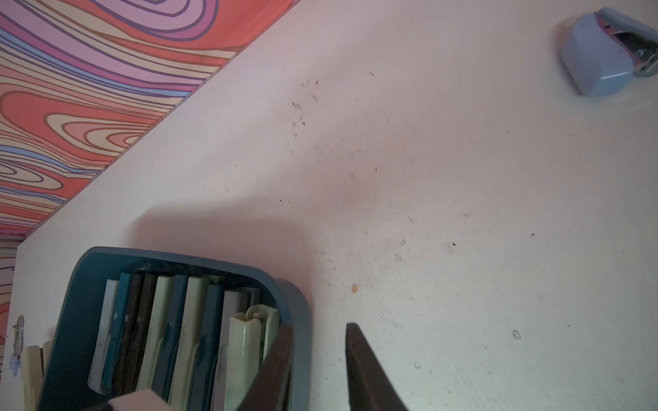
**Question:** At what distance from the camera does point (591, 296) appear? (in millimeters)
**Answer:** Somewhere near 163 millimeters.

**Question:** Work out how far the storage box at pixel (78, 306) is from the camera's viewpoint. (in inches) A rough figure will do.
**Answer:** Estimated at 13 inches.

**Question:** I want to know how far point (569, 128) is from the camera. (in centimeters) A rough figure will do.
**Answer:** That's 19 centimeters.

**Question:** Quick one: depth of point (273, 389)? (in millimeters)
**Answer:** Point (273, 389) sits about 63 millimeters away.

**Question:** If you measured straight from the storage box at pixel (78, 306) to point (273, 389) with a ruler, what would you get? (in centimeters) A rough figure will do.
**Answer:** Estimated: 42 centimeters.

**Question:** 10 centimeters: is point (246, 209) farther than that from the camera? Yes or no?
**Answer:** Yes.

